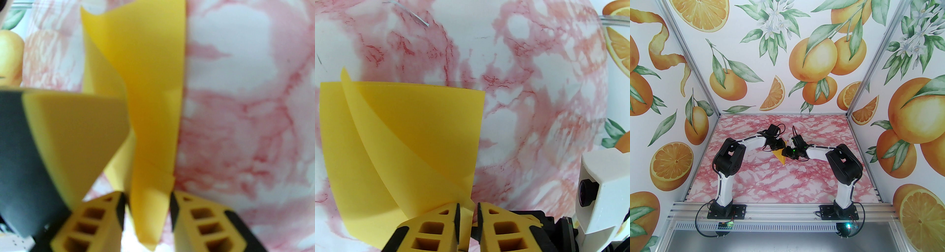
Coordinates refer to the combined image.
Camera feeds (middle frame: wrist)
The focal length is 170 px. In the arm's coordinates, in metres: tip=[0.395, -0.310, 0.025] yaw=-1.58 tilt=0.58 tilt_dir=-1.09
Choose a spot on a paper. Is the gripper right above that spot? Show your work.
Paper: at (413, 128)
Going straight down, the gripper lands at: (449, 194)
Offset right in the picture ≈ -0.018 m
Offset up in the picture ≈ 0.045 m
Picture right, in the arm's axes = (cos(yaw), sin(yaw)) = (cos(-1.58), sin(-1.58)) = (-0.009, -1.000)
Picture up, in the arm's axes = (-sin(yaw), cos(yaw)) = (1.000, -0.009)
Move = offset right · picture right + offset up · picture up = -0.018 · (-0.009, -1.000) + 0.045 · (1.000, -0.009) = (0.045, 0.018) m
New position = tip + move = (0.395, -0.310) + (0.045, 0.018) = (0.440, -0.292) m
Distance to move = √(0.045² + 0.018²) = 0.048 m
Lined up (within 0.02 m)? 0.048 ≥ 0.02, so no
